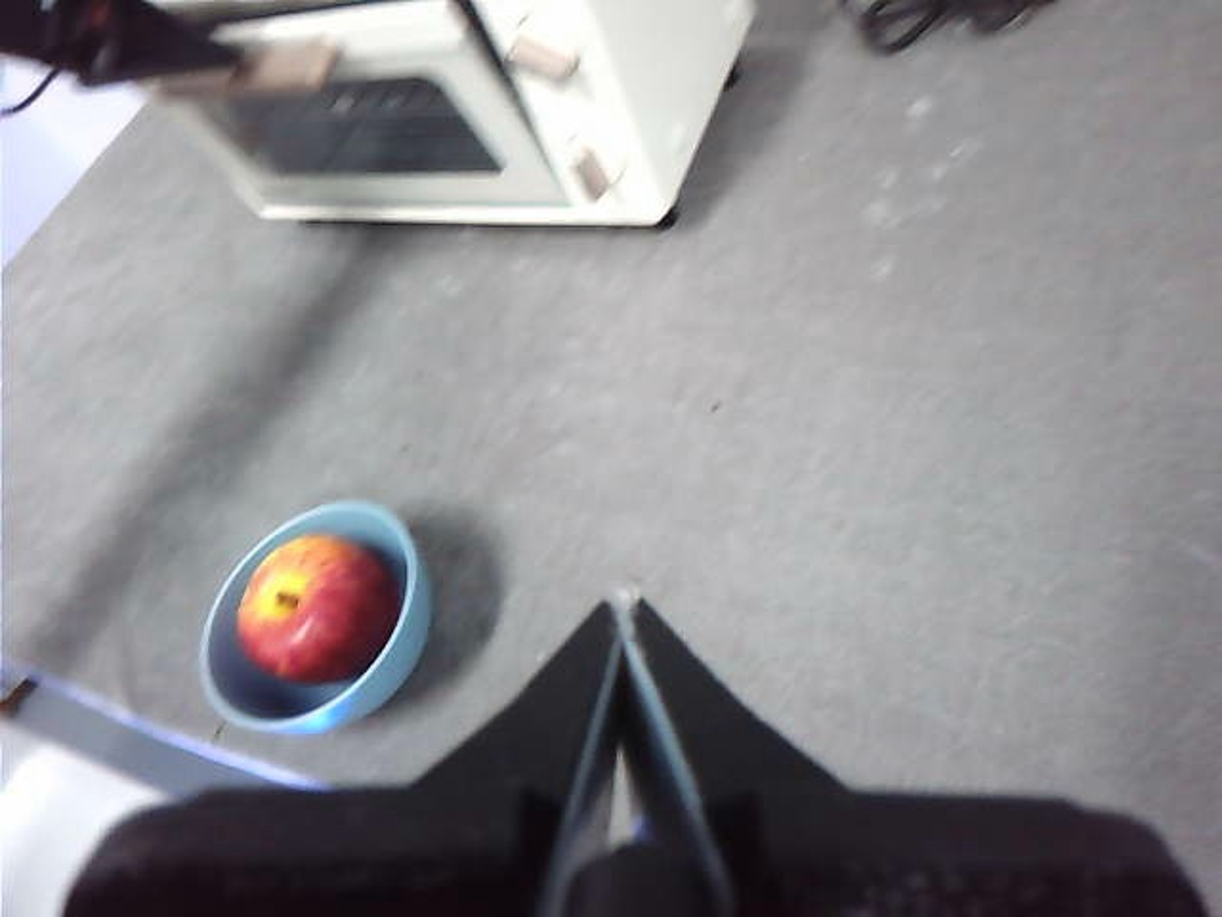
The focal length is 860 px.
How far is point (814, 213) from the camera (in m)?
0.55
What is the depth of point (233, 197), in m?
0.78
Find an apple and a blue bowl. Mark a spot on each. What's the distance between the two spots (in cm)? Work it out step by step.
Apple: pixel (319, 600), depth ≈ 42.7 cm
Blue bowl: pixel (252, 698), depth ≈ 43.9 cm
Gap in the image plane ≈ 6.4 cm
Depth gap = 43.9 - 42.7 = 1.2 cm
Straight-line distance = √(gap in the image plane² + depth gap²) = √(6.4² + 1.2²) = 6.5 cm
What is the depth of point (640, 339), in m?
0.54
